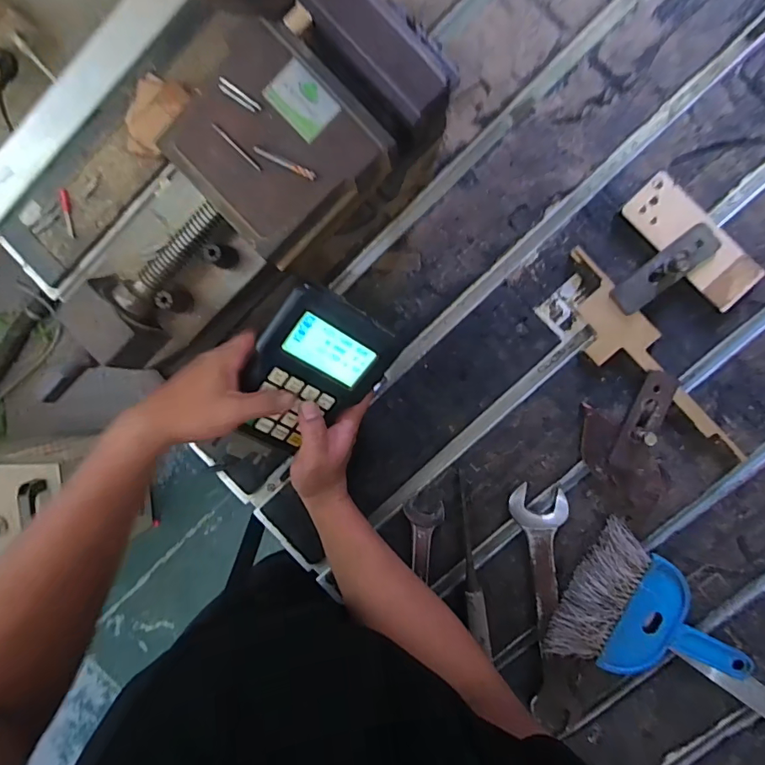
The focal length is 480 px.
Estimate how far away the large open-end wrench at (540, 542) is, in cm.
48.3
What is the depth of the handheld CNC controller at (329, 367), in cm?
41.7
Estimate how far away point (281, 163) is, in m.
0.36
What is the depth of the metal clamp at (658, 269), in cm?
42.7
